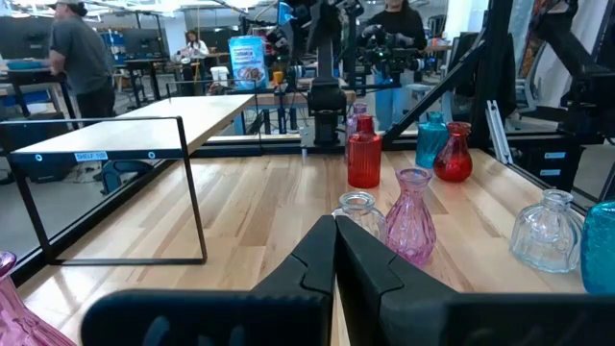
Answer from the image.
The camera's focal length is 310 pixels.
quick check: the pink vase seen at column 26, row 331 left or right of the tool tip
Left
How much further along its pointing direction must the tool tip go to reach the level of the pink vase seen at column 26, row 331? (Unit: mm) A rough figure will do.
36 millimeters
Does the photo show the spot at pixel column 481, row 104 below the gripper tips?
No
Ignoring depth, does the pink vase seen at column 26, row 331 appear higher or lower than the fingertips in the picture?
Lower
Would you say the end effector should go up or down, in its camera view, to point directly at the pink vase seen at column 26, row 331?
Down
